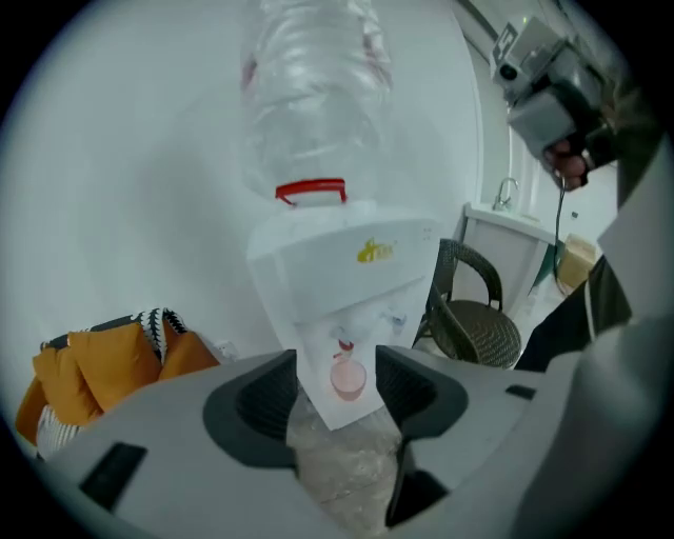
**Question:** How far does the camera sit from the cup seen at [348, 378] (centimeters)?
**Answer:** about 35.5cm

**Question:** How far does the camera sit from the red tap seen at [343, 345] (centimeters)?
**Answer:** about 30.5cm

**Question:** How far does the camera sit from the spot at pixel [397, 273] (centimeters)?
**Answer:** about 23.0cm

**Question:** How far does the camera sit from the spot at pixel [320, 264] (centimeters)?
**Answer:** about 17.7cm

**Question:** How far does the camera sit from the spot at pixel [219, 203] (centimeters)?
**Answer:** about 35.2cm

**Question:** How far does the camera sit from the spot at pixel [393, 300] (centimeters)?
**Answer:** about 28.8cm

